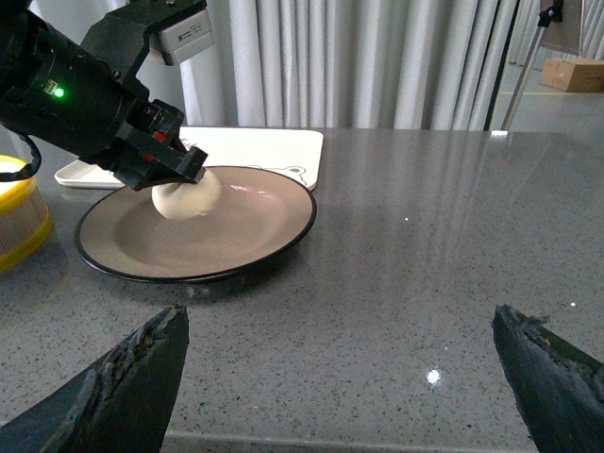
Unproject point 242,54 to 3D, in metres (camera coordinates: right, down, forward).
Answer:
(-0.116, -0.343, 0.723)

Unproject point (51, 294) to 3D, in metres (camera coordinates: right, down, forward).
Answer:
(-0.226, 0.057, 0.336)

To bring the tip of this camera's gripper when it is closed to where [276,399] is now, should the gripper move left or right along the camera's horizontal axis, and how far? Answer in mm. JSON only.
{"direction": "left", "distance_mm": 24}

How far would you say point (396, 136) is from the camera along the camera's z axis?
736 millimetres

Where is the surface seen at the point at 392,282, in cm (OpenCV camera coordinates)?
(8.3, 4.7, 34.7)

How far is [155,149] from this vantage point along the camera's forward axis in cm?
27.0

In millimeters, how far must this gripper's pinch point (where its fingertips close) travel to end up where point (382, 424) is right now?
165

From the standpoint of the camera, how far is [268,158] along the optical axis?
627mm

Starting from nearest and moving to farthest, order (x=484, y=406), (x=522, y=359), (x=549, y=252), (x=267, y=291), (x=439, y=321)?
(x=522, y=359) < (x=484, y=406) < (x=439, y=321) < (x=267, y=291) < (x=549, y=252)

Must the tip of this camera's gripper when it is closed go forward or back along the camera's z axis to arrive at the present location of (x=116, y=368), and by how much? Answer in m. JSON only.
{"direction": "back", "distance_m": 0.028}

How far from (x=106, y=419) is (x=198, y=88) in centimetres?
78.5

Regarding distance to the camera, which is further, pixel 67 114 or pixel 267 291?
pixel 267 291

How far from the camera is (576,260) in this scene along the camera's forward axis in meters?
0.375

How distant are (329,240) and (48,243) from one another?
308 mm

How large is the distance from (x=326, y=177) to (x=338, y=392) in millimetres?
369

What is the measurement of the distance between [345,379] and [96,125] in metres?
0.235

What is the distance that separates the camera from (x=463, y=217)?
0.454 meters

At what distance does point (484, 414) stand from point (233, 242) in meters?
0.249

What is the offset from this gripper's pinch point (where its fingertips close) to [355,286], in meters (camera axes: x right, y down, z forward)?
(0.041, 0.028, 0.243)

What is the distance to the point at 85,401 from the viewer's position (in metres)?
0.064

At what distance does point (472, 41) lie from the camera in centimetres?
69.2

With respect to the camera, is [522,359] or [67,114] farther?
[67,114]

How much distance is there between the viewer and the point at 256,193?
436 mm

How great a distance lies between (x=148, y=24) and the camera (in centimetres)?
24.0

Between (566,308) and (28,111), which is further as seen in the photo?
(566,308)

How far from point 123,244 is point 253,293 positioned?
0.127 metres

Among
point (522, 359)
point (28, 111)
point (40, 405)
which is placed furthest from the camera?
point (28, 111)
